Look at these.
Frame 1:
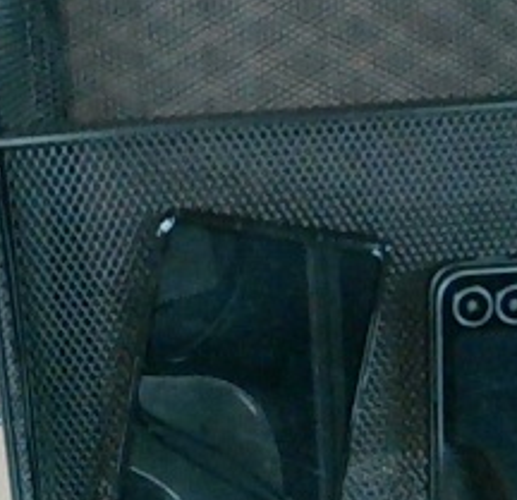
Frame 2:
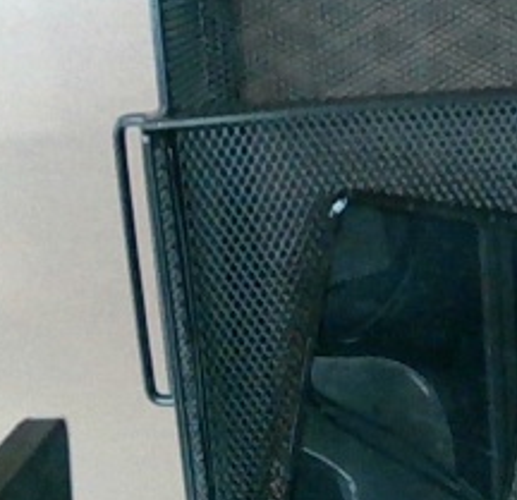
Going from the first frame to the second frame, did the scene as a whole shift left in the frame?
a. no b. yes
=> a
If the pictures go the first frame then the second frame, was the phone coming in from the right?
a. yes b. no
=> b
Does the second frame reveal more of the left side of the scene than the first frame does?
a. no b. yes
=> b
